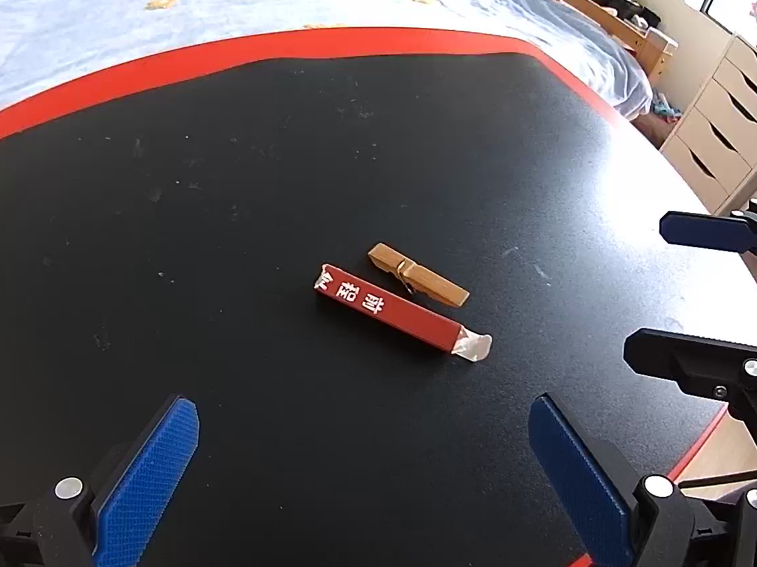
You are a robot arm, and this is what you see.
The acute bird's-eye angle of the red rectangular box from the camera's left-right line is 19°.
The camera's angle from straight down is 34°.
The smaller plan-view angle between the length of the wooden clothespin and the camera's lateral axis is 37°.
